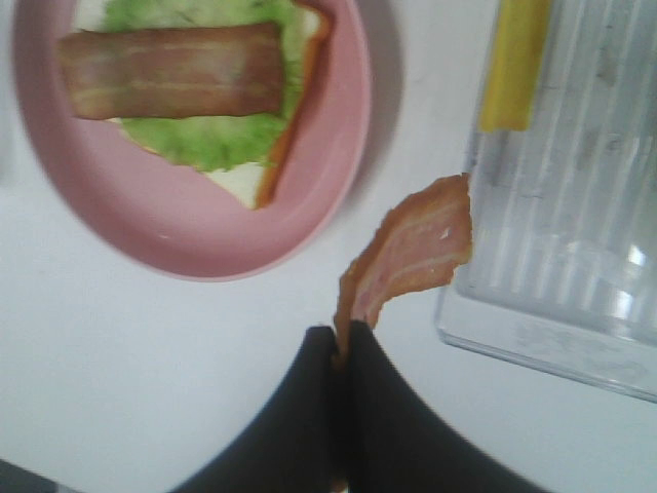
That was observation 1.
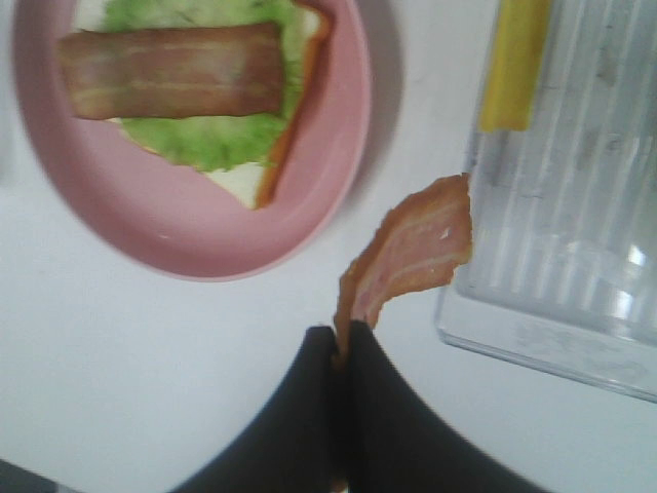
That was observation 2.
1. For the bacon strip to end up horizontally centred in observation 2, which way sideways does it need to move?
right
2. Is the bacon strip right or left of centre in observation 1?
left
